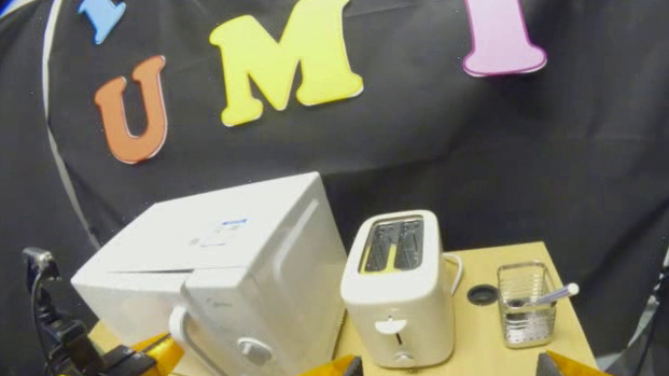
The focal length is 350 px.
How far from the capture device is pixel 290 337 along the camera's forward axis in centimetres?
38.5

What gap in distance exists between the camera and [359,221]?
805mm

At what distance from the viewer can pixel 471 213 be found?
0.71 meters

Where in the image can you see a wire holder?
[526, 304]

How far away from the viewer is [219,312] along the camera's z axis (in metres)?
0.35

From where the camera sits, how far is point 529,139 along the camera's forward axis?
0.62 metres

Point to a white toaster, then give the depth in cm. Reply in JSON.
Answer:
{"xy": [400, 290], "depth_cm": 36.9}

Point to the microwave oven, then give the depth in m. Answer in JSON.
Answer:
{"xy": [227, 274], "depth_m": 0.343}

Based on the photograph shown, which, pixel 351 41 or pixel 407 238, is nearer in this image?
pixel 407 238

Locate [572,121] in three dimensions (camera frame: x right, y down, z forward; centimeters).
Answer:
(47.2, -17.6, 57.2)

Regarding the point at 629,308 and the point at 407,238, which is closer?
the point at 407,238

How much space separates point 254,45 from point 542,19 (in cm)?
63.3

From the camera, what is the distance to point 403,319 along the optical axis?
1.212ft

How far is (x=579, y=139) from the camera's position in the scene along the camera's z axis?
1.898 ft

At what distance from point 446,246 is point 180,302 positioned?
1.986 feet

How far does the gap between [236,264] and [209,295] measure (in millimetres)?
51

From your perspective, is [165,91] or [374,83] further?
[165,91]

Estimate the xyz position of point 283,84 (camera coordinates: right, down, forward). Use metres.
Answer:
(-0.130, -0.270, 0.764)

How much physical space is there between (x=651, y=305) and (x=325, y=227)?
106.2 cm

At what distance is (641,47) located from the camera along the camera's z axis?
45.0 centimetres
